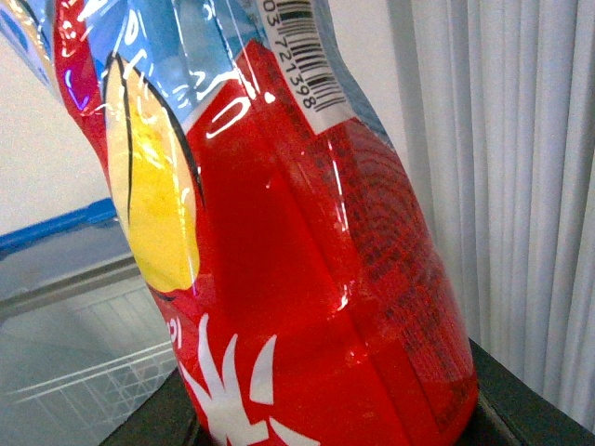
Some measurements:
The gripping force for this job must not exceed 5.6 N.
Question: Okay, the point at (574, 240) versus the spot seen at (307, 307): which one's closer to the camera?
Answer: That's the spot seen at (307, 307).

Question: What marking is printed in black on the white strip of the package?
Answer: A barcode with digits

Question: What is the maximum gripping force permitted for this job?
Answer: The maximum permitted gripping force is 5.6 N.

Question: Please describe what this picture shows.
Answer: A shiny, mostly red plastic package with yellow, blue and white printing fills the foreground close to the camera, with dark gripper parts at the bottom edge, a pale curtain-like surface at the right and a light-coloured structure with a blue edge at the left.

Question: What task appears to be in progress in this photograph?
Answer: A gripper appears to be holding or picking up a packaged item.

Question: Okay, how far behind the point at (548, 190) does the point at (390, 25) sit?
Answer: The point at (390, 25) is farther by 0.274 m.

Question: Which is farther away in this picture, the point at (533, 66) or the point at (509, 139)?
Answer: I'd go with the point at (509, 139).

